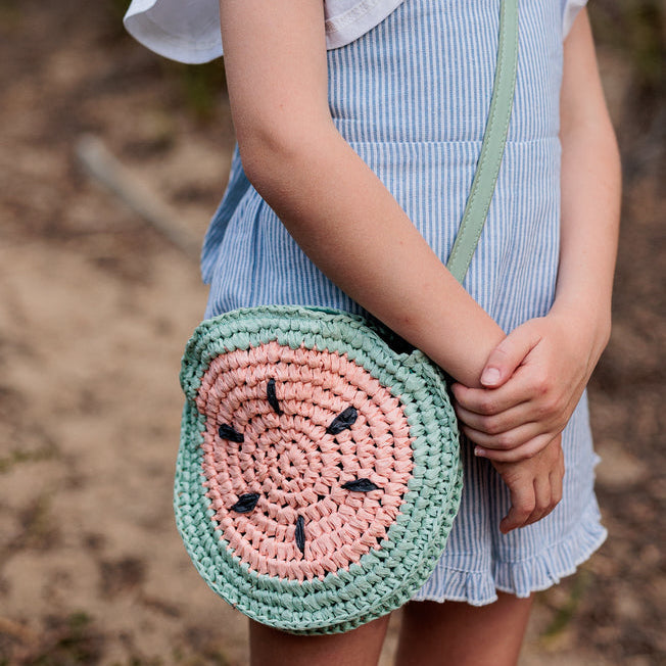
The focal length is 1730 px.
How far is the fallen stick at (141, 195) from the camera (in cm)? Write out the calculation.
Opposite edges: (77, 139), (198, 260)
True size ≈ 34.0 cm
Size in pixels = √((198 − 77)² + (260 − 139)²) = 171 px
Distance from the camera = focal length × true size ÷ size in pixels = 1730 × 34.0 ÷ 171 = 344.0 cm
